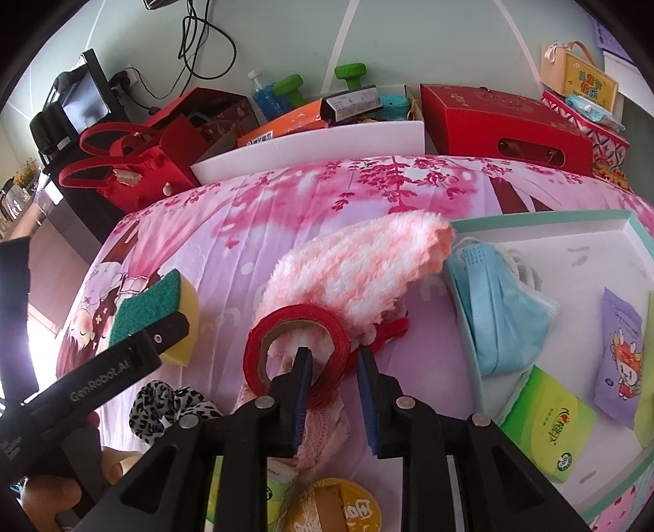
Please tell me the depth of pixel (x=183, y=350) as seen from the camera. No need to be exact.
15 centimeters

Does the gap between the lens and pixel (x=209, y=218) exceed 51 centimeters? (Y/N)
N

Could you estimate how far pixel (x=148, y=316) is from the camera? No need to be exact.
15 centimeters

